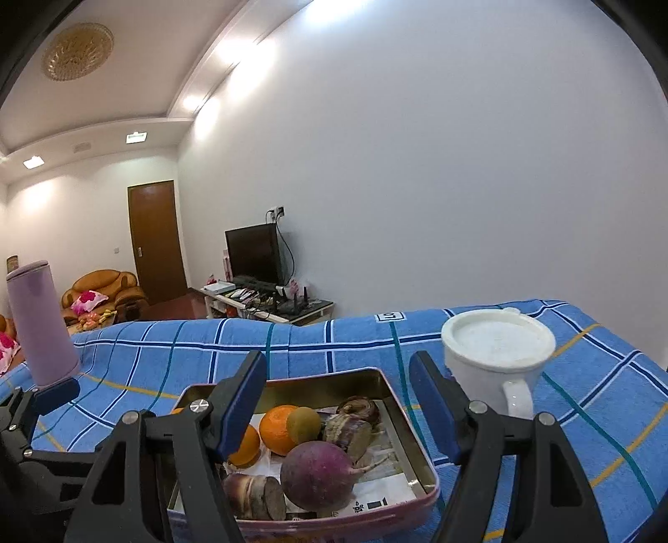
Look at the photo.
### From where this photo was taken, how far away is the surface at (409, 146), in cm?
Approximately 105 centimetres

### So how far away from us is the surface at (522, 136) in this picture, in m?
Approximately 0.68 metres

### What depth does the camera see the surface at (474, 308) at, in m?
Approximately 0.31 metres

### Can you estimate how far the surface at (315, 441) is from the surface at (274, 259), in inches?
Approximately 67 inches

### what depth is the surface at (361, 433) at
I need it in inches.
Approximately 7 inches

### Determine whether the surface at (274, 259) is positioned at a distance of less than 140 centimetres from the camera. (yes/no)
No

